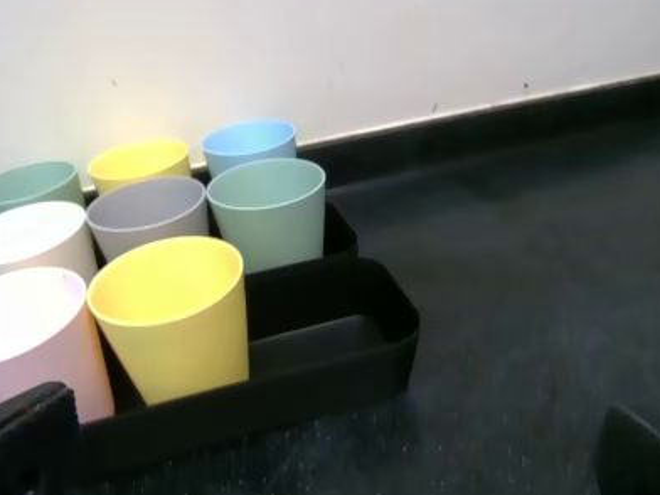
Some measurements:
depth from camera for the point at (76, 160)
(in m) Use a full sentence.
Answer:
In camera coordinates, the point at (76, 160) has a depth of 0.447 m.
Are the camera and the point at (374, 219) separated by more than 0.2 m? True or false?
Answer:
True.
Distance, the point at (549, 34) to the point at (167, 108), in m? Use a full sentence.
Answer:
The distance separating the point at (549, 34) and the point at (167, 108) is roughly 0.361 m.
